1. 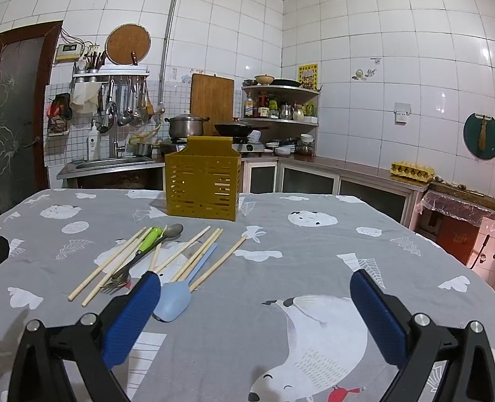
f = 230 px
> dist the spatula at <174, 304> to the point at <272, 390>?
13.3 cm
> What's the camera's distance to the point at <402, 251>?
34.2 cm
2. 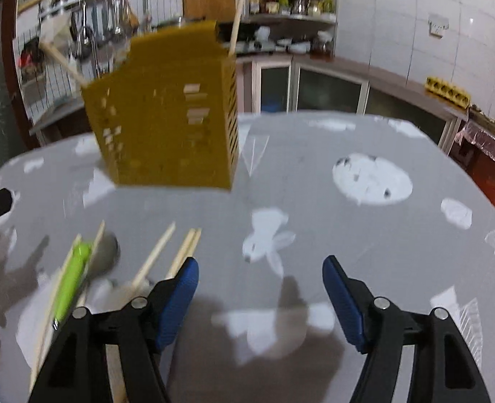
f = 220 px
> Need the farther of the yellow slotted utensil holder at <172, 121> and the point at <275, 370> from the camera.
the yellow slotted utensil holder at <172, 121>
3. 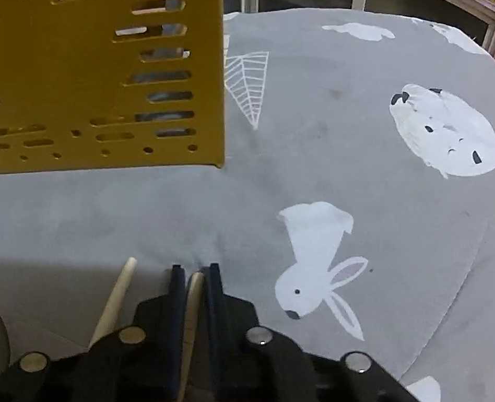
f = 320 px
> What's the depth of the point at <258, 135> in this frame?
17.7 cm
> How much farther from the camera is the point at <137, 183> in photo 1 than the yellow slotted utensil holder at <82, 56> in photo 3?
113.4 cm
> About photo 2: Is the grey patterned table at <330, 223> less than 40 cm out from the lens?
yep
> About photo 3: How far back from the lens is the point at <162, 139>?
14.9 cm
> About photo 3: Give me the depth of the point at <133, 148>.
15.1 cm
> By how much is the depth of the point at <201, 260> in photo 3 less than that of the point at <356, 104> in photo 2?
92.0 cm
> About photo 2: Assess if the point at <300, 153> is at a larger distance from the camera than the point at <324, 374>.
yep
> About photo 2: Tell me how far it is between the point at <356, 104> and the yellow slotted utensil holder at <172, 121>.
119.6 cm
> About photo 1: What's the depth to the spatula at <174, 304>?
21.8 cm
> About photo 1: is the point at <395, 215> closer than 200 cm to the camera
yep
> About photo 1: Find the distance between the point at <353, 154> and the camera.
184.2 cm
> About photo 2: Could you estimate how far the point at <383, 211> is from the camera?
19.6 cm
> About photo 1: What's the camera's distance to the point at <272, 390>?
13.3 cm
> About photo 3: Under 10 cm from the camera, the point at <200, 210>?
nope
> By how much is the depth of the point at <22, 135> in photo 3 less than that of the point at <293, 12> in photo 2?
109.5 cm
